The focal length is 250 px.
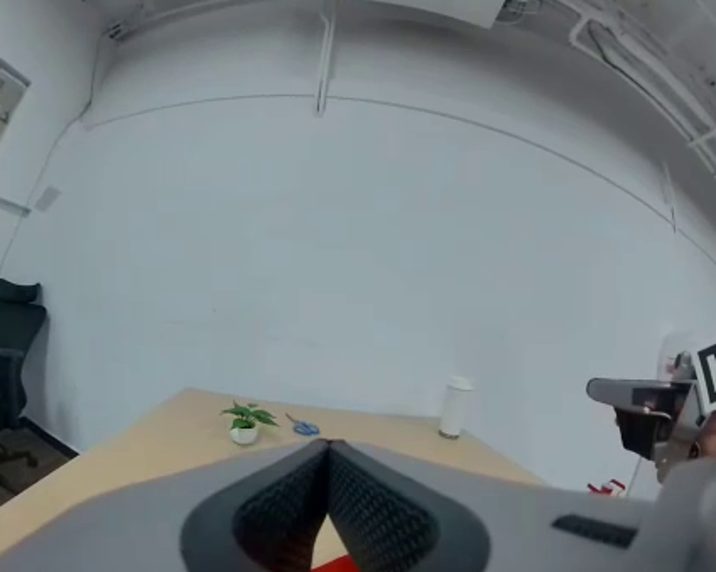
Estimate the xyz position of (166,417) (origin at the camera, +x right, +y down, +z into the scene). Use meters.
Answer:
(-0.468, 0.318, 0.470)

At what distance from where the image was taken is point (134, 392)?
83.4 cm

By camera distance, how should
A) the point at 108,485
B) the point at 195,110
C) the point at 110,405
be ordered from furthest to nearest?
the point at 195,110, the point at 110,405, the point at 108,485

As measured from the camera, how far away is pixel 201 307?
923 mm

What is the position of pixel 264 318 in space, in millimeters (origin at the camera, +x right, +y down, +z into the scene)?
(-362, 121, 939)

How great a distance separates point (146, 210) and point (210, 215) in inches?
14.56

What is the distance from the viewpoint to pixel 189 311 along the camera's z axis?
0.916 m

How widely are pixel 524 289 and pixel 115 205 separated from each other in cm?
200.6

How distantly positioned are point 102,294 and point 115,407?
56.4 centimetres

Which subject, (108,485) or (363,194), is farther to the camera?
(363,194)

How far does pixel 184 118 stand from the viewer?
1.051 m

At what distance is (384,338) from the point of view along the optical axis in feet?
3.182

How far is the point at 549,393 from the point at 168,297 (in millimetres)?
1773

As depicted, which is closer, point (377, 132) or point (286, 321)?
point (286, 321)

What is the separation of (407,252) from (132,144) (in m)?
1.555

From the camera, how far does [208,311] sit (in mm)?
923

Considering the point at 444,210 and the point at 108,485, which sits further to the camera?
the point at 444,210

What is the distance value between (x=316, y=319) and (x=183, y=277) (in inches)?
23.80

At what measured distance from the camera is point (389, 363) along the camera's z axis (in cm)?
95.7

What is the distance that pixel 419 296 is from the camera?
1.007 meters

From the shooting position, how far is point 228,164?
102.5 cm

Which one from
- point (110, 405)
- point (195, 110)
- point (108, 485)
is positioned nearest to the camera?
point (108, 485)

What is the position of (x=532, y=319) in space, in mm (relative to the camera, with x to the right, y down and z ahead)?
(784, 132, 1041)
